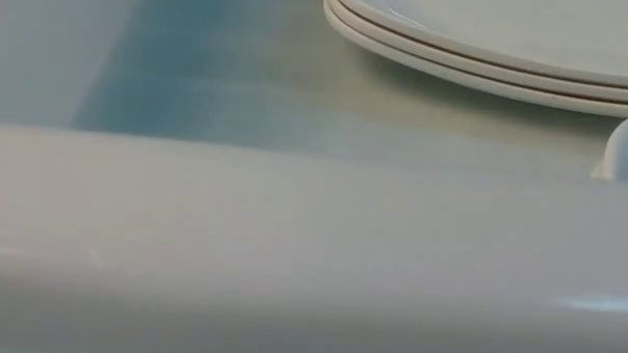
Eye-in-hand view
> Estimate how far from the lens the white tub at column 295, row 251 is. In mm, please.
Somewhere near 127 millimetres.
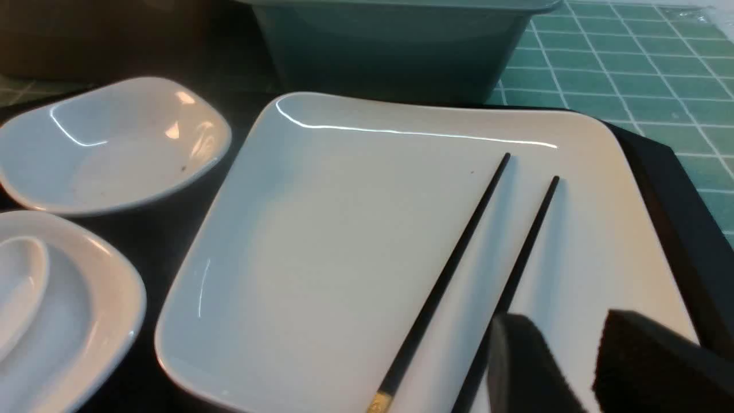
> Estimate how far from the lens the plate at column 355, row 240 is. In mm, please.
Somewhere near 287 millimetres.
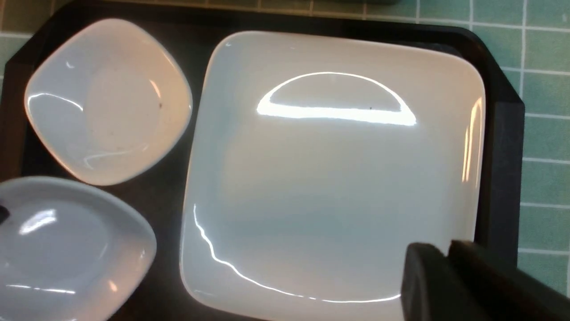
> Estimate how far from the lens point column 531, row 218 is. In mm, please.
Somewhere near 351 millimetres.
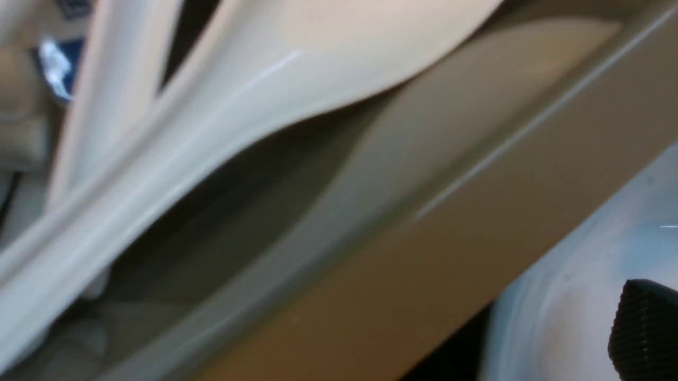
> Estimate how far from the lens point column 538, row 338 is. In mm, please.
Somewhere near 133 millimetres.
